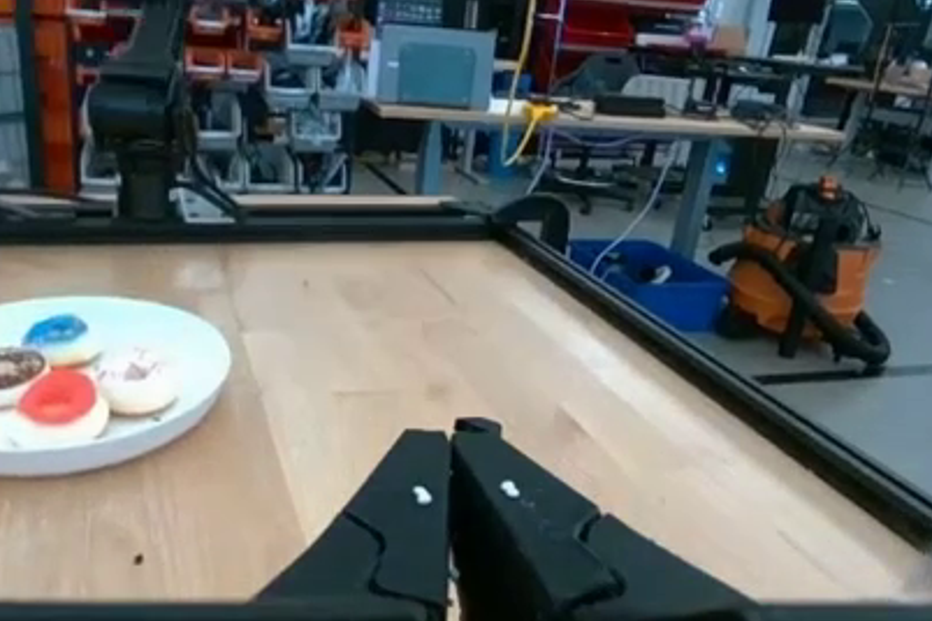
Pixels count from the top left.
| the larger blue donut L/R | left |
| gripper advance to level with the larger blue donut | 34.6 cm |
